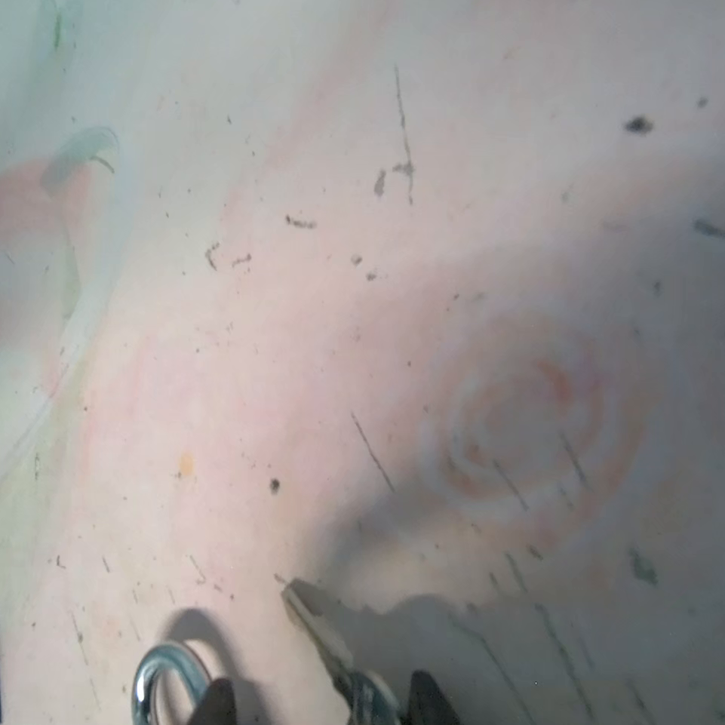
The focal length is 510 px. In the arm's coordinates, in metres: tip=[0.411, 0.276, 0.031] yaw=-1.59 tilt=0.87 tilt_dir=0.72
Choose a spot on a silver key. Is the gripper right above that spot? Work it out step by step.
Silver key: pixel (317, 631)
Where the gripper would land: (354, 679)
Error right in the image ~ -0.009 m
Error up in the image ~ 0.008 m
Image right, in the arm's axes = (cos(yaw), sin(yaw)) = (cos(-1.59), sin(-1.59)) = (-0.019, -1.000)
Image up, in the arm's axes = (-sin(yaw), cos(yaw)) = (1.000, -0.019)
Move = error right * image right + error up * image up = -0.009 * (-0.019, -1.000) + 0.008 * (1.000, -0.019) = (0.008, 0.009) m
Target = tip + move = (0.411, 0.276) + (0.008, 0.009) = (0.419, 0.285) m
Length of the move = sqrt(0.008**2 + 0.009**2) = 0.012 m
Lined up (within 0.02 m)? 0.012 < 0.02, so yes
